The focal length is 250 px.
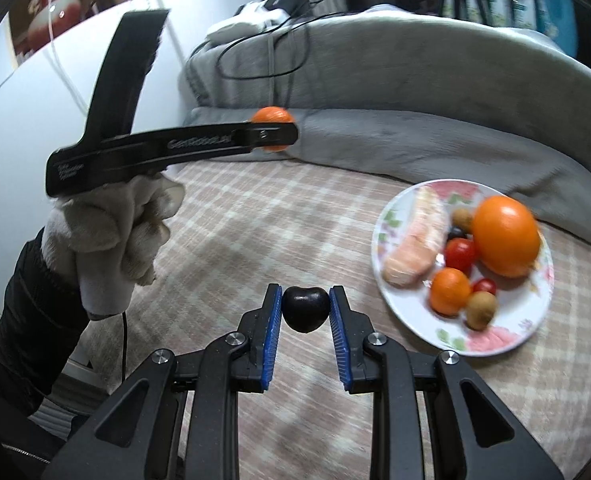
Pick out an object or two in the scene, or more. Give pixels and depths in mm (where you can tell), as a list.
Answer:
- peeled citrus segment (418,242): 183 mm
- dark cherry (305,308): 109 mm
- floral plate (499,337): 120 mm
- tangerine (273,117)

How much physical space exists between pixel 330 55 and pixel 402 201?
0.209 m

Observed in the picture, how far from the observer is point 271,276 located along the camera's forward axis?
242mm

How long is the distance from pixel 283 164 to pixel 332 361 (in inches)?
11.30

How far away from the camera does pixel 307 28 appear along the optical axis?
0.228 metres

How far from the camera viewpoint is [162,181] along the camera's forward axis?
0.144m

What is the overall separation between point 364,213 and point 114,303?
257 mm

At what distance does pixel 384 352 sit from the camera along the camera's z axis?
7.0cm

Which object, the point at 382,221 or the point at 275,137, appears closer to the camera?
the point at 275,137

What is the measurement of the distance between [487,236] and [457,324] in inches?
2.91

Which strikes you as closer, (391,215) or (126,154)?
(126,154)

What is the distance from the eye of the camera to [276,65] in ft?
0.958

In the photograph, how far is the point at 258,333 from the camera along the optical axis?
3.27 inches

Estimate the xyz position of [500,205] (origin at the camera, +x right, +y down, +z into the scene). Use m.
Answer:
(0.168, -0.027, 0.148)

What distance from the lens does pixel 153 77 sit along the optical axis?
0.338 metres

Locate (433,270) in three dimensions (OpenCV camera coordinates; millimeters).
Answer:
(121, 28, 191)

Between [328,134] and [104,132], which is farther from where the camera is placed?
[328,134]

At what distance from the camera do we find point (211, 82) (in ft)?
1.225
